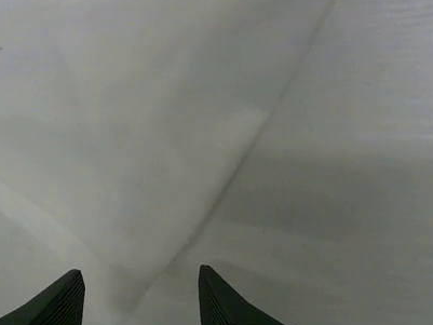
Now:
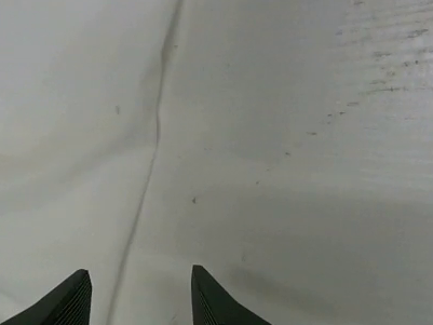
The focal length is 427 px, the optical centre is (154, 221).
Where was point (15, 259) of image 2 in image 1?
out of view
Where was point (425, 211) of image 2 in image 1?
out of view
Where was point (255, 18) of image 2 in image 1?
out of view
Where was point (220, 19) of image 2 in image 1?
out of view
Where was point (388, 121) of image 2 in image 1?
out of view
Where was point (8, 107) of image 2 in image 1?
out of view
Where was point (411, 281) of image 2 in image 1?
out of view
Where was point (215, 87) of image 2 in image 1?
out of view
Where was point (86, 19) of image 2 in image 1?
out of view
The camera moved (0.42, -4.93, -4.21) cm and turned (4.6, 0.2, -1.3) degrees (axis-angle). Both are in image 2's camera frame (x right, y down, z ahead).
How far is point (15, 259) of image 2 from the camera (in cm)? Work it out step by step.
Same point in image 1: out of view, so can't triangulate
Estimated depth ≈ 26.2 cm
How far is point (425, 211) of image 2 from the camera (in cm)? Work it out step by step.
Same point in image 1: out of view, so can't triangulate
Estimated depth ≈ 14.7 cm
